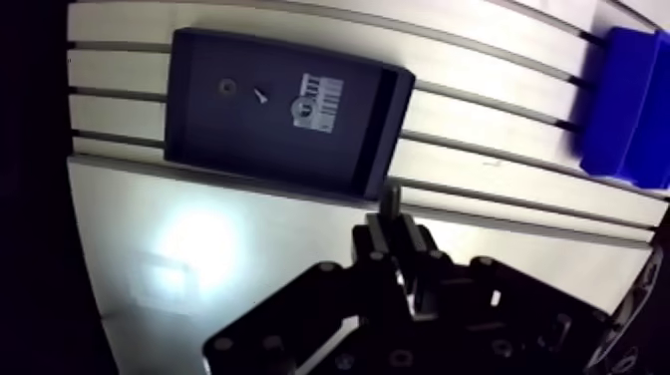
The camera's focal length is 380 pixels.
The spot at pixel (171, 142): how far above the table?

~2.5 centimeters

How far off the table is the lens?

~34.6 centimeters

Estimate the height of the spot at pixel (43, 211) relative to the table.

~5.1 centimeters

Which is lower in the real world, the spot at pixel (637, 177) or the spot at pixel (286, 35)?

the spot at pixel (286, 35)

